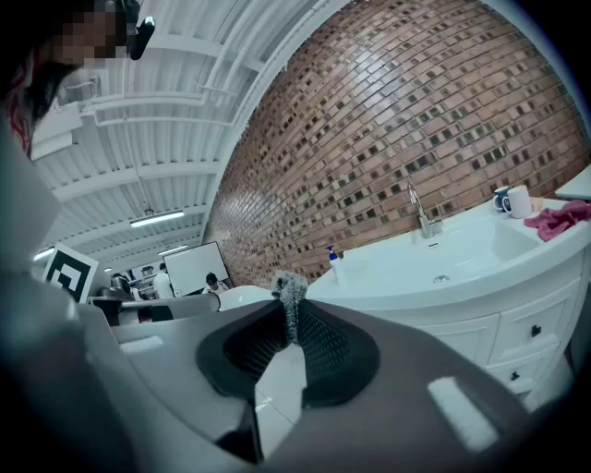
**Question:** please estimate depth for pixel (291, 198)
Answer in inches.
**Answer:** About 43.7 in from the camera.

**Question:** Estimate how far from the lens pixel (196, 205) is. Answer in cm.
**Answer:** It's roughly 317.1 cm from the lens.

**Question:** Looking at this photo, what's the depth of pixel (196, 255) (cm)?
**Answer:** I'd say 247.5 cm.

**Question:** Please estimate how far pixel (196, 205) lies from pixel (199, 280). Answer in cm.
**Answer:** Approximately 194.1 cm.

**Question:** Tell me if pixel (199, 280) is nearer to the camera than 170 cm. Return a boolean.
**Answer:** False

